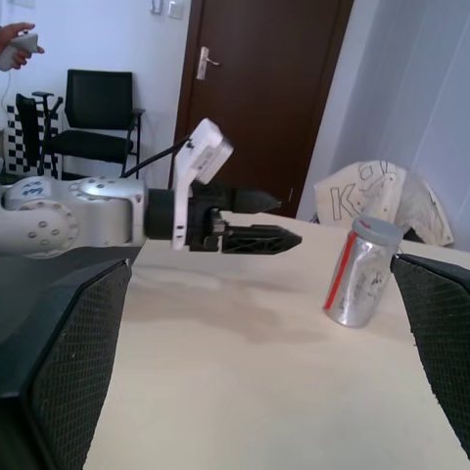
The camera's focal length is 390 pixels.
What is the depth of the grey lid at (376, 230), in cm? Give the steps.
True size ≈ 4.7 cm
Opposite edges: (353, 225), (401, 237)
Size in pixels = √((401 - 353)² + (237 - 225)²) = 49 px
Depth = focal length × true size / size in pixels = 390 × 4.7 / 49 = 37.4 cm
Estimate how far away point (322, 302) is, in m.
0.433
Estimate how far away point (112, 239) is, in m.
0.331
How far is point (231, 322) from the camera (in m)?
0.370
